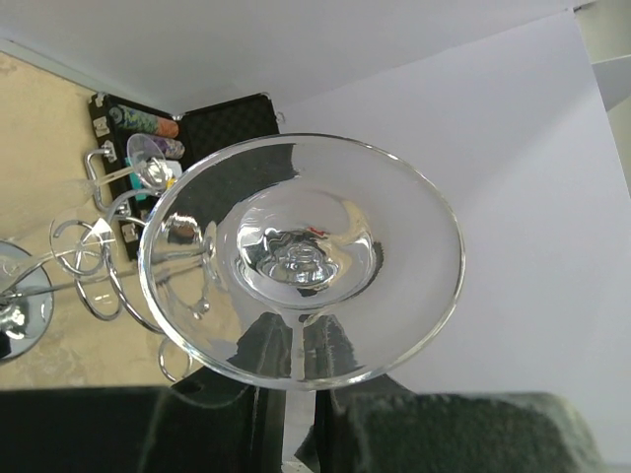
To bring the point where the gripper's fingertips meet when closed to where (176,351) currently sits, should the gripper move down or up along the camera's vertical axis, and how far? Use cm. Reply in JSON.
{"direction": "down", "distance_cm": 18.6}

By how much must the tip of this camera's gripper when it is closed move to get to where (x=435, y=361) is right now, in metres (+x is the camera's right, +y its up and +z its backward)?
(0.286, -0.273, -0.788)

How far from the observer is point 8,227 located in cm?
47.4

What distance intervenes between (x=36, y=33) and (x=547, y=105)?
0.96 metres

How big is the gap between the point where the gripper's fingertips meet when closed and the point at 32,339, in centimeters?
46.5

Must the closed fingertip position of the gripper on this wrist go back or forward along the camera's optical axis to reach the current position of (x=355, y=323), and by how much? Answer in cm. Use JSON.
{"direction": "back", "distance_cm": 6.0}

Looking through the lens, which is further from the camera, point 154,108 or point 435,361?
point 435,361

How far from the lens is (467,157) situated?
35.42 inches

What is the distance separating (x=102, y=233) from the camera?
315 mm

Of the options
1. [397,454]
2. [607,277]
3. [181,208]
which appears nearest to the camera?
[397,454]

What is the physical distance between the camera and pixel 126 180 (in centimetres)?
64.1

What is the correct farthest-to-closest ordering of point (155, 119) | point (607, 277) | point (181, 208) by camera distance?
point (607, 277)
point (155, 119)
point (181, 208)

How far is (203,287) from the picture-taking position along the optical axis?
0.299 feet

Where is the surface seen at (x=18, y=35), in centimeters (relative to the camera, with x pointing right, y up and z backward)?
(-43.1, 28.9, -54.1)

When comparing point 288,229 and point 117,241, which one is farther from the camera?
point 117,241

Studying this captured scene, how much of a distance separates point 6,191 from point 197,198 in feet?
1.76

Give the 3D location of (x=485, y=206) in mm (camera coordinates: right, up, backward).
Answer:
(382, 77, -893)

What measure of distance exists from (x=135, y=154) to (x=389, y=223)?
1.184 feet

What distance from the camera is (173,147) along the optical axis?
77.8cm

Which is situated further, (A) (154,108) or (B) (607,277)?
(B) (607,277)

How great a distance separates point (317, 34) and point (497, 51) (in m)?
0.44

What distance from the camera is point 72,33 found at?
566mm

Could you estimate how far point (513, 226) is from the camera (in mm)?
877

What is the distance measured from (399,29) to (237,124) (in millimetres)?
392

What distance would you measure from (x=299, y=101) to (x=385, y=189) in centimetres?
97.8

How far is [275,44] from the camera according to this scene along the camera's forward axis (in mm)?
729

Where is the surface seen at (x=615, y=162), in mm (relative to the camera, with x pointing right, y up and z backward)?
(634, 167, -819)
